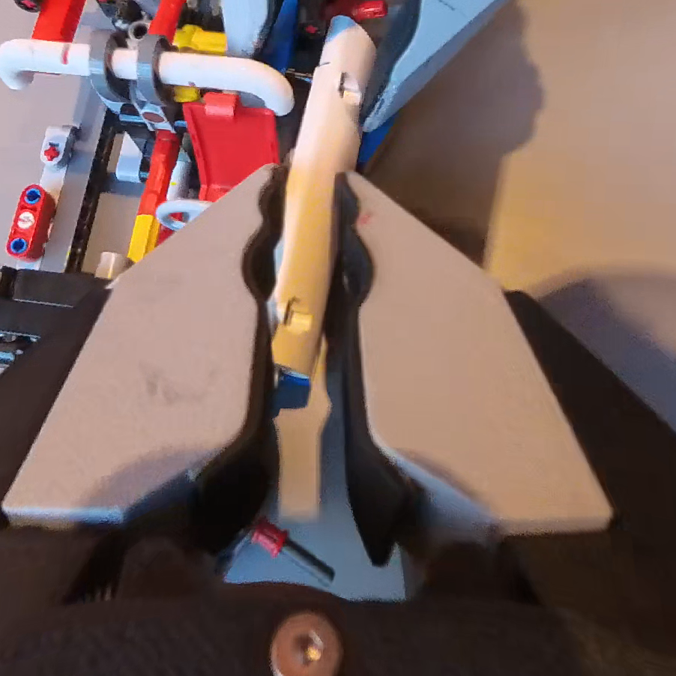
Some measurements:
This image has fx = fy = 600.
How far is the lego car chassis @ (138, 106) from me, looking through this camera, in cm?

Looks like 15.2 cm.

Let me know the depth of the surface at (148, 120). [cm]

Its depth is about 15.9 cm.

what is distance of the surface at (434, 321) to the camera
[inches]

Roughly 3.6 in.

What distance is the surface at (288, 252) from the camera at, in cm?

Approximately 14.0 cm.

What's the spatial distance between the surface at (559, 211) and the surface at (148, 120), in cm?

It comes to 13.2 cm.

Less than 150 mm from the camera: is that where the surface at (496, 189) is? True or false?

false

